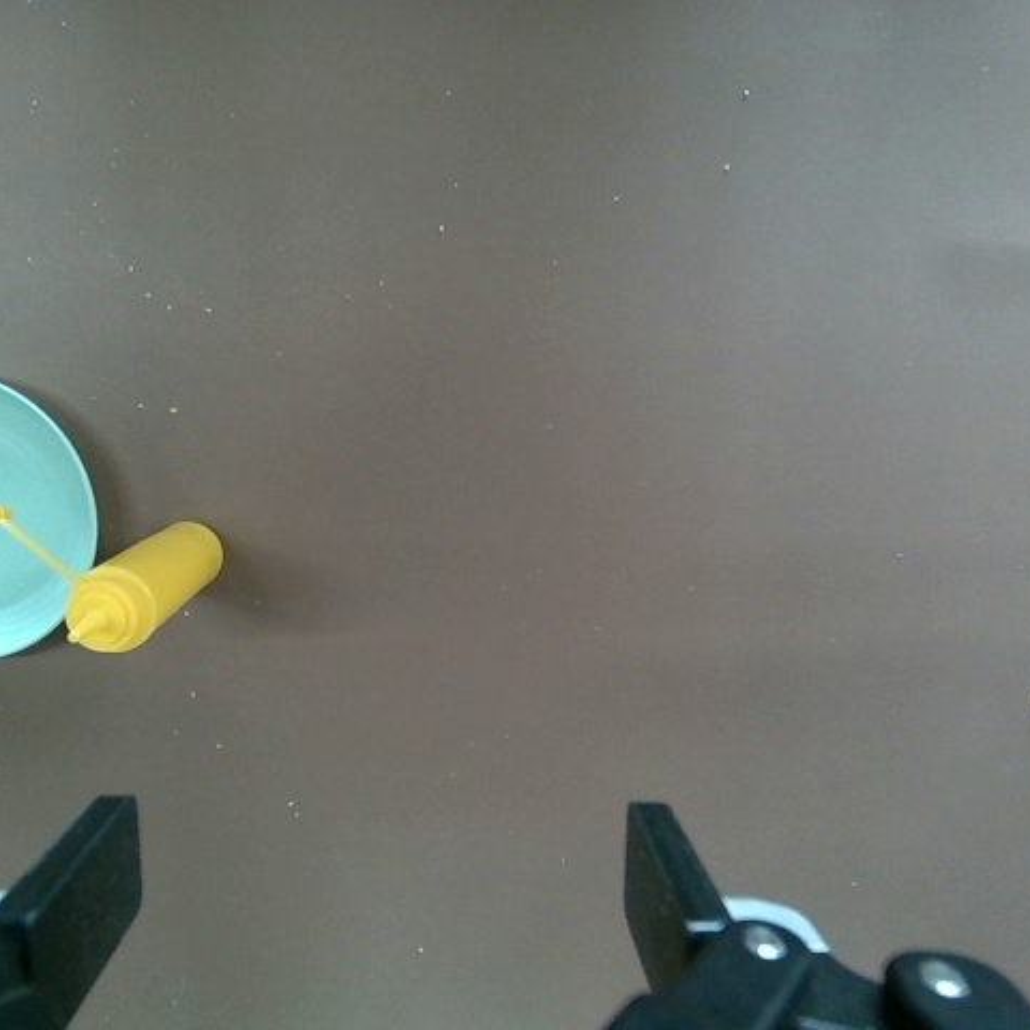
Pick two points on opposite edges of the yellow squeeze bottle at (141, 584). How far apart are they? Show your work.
True size ≈ 4.3 cm
Edges: (123, 553), (162, 620)
Size in the image = √((162 − 123)² + (620 − 553)²) = 78 px
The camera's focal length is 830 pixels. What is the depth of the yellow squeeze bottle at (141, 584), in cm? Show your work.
Depth = focal length × true size ÷ size in the image = 830 × 4.3 ÷ 78 = 45.8 cm
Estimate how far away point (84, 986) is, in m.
0.128
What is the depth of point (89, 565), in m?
0.552
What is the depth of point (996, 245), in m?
0.531
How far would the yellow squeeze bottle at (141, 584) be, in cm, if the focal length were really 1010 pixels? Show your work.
Depth = focal length × true size ÷ size in the image = 1010 × 4.3 ÷ 78 = 55.7 cm
